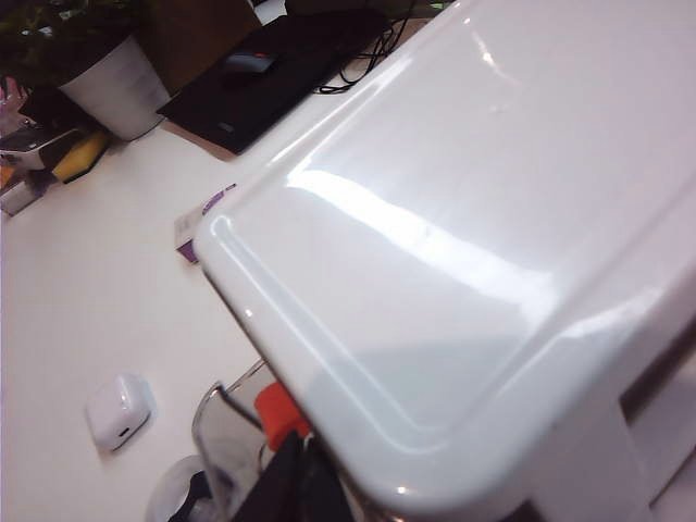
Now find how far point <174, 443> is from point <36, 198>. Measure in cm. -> 84.2 centimetres
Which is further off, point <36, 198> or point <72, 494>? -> point <36, 198>
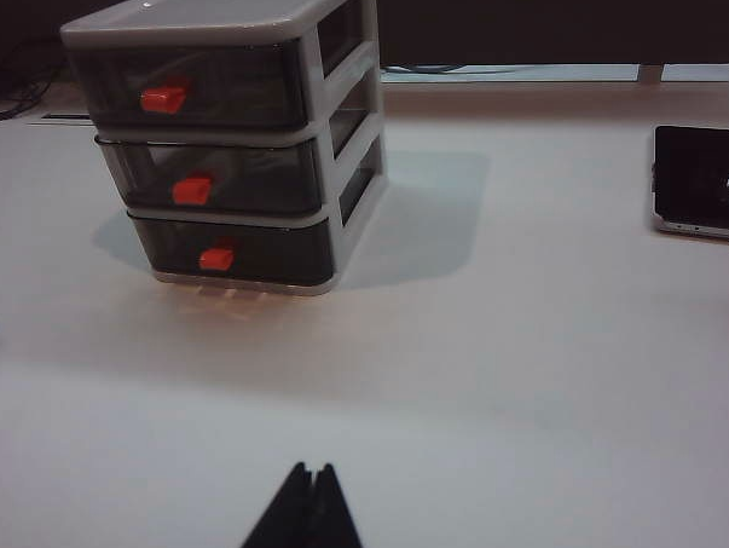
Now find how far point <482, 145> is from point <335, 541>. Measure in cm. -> 47.0 centimetres
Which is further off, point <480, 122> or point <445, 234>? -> point <480, 122>
